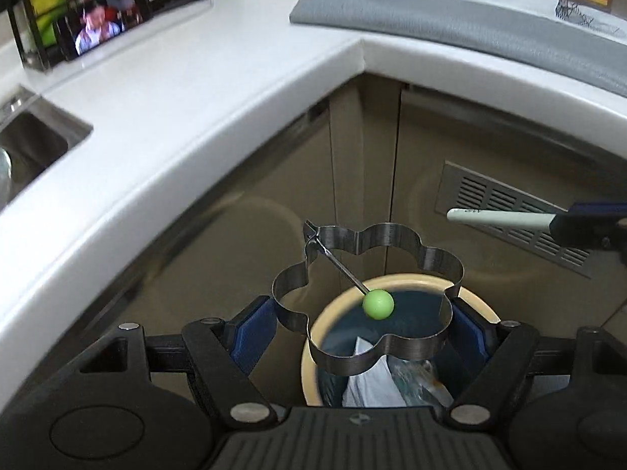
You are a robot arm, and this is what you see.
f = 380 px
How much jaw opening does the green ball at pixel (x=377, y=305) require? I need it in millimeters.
14 millimeters
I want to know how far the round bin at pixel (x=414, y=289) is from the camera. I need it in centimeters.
55 centimeters
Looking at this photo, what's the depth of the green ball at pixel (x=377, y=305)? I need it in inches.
6 inches
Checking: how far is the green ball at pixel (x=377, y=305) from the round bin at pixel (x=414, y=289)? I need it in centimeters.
40 centimeters
